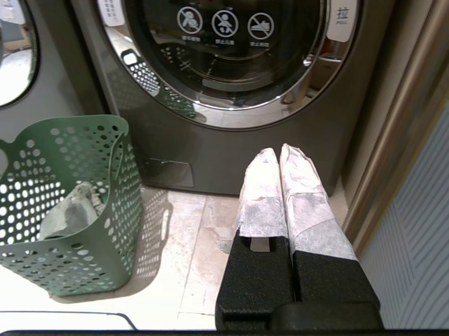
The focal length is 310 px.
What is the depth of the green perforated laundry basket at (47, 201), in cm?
78.0
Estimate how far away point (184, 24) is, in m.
0.644
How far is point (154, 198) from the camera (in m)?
1.005
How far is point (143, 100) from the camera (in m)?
0.782
